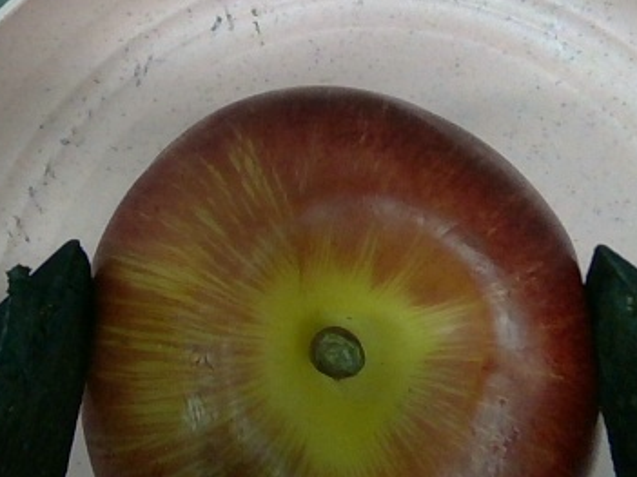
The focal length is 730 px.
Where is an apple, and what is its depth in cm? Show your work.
Position in the image: (343, 374)
Edges: (97, 326), (588, 326)
Apparent size = 588 - 97 = 491 px
Physical size ~ 6.3 cm
Depth = focal length * physical size / apparent size = 730 * 6.3 / 491 = 9.4 cm
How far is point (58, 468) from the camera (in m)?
0.086
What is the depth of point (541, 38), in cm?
17.7
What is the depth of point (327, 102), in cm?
10.0
